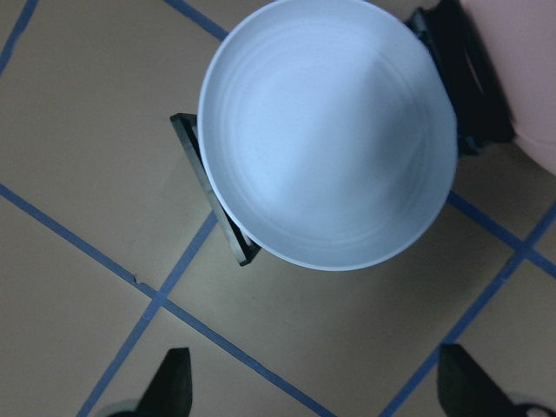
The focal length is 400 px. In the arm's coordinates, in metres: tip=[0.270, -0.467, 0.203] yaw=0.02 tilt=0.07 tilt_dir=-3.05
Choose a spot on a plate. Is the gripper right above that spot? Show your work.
Plate: pixel (327, 119)
Where the gripper would land: (311, 270)
Error right in the image ≈ 0.015 m
Error up in the image ≈ 0.110 m
Image right, in the arm's axes = (cos(yaw), sin(yaw)) = (cos(0.02), sin(0.02)) = (1.000, 0.020)
Image up, in the arm's axes = (-sin(yaw), cos(yaw)) = (-0.020, 1.000)
Move = error right · image right + error up · image up = 0.015 · (1.000, 0.020) + 0.110 · (-0.020, 1.000) = (0.013, 0.110) m
Goal = tip + move = (0.270, -0.467) + (0.013, 0.110) = (0.283, -0.357) m
Distance to move = √(0.013² + 0.110²) = 0.111 m
Lined up (within 0.02 m)? 0.111 ≥ 0.02, so no
